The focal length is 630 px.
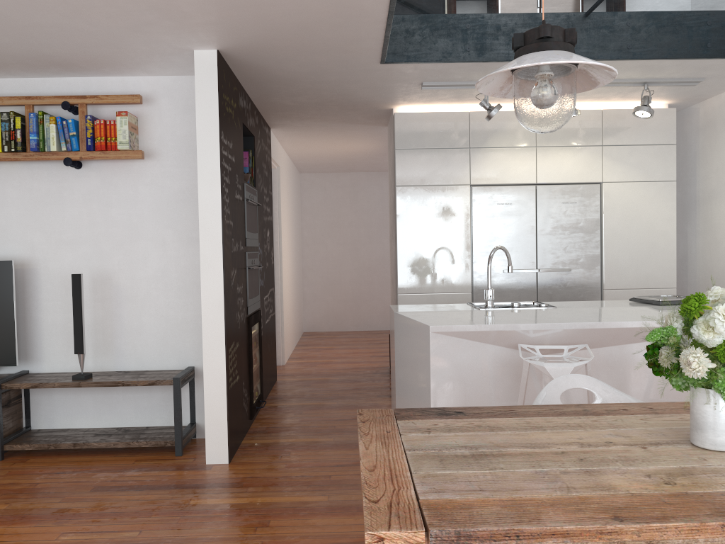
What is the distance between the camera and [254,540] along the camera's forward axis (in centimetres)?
282

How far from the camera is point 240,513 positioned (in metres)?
3.11

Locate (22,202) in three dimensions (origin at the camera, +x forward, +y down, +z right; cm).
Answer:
(430, -47, -233)

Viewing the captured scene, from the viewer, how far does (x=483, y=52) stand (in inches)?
160

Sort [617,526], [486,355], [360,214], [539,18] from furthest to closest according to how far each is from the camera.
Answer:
[360,214] → [539,18] → [486,355] → [617,526]

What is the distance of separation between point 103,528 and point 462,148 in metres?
3.88

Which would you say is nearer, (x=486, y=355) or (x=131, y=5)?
(x=131, y=5)

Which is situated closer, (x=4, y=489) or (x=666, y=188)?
(x=4, y=489)

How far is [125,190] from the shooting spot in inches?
170

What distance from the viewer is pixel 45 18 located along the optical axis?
3209mm

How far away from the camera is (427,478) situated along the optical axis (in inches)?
60.6

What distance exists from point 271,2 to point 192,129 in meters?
1.48

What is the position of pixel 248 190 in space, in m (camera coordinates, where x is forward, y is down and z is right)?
(4.71, -0.61, -0.86)

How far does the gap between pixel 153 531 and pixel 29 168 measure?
2694 mm

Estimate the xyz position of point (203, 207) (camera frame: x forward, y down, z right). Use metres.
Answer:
(3.79, -0.39, -0.96)

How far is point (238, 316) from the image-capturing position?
4.24m

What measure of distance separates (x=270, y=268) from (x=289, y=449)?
2.28 meters

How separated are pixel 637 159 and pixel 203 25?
3777mm

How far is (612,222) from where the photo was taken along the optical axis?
5358 millimetres

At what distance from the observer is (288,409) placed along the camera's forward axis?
16.8ft

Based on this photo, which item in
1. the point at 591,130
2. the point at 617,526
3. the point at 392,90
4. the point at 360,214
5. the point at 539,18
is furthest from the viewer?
the point at 360,214

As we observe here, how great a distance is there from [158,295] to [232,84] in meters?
1.52

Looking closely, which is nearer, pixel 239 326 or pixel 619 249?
pixel 239 326
